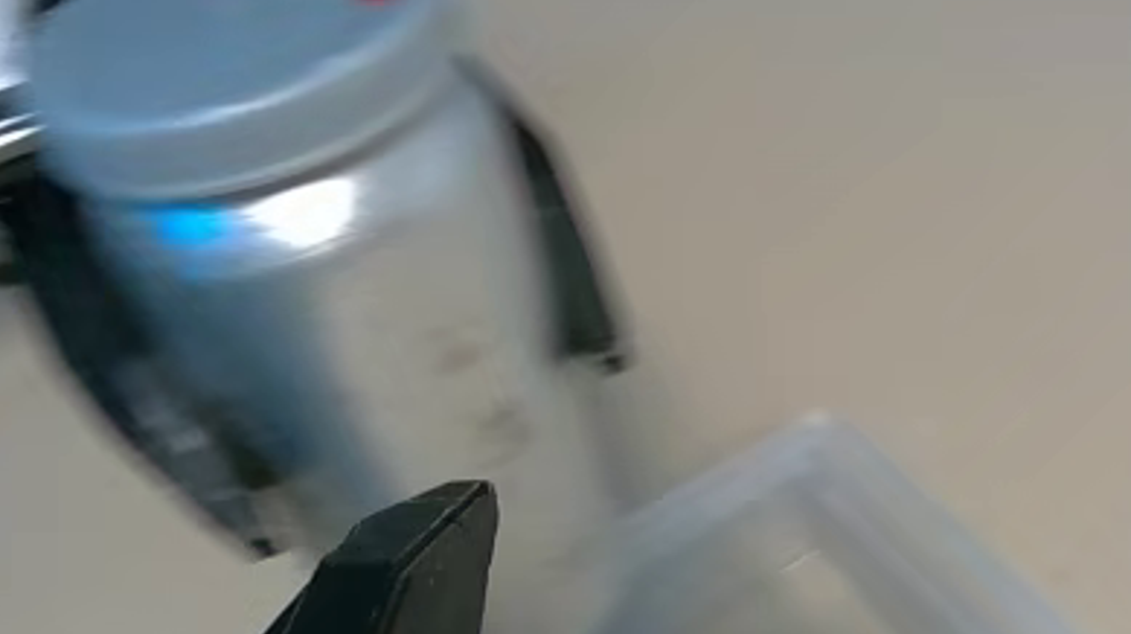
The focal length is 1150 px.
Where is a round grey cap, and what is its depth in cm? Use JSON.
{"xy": [236, 62], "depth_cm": 12.9}
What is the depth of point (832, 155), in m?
0.43
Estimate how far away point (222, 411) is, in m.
0.16
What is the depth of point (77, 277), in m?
0.17
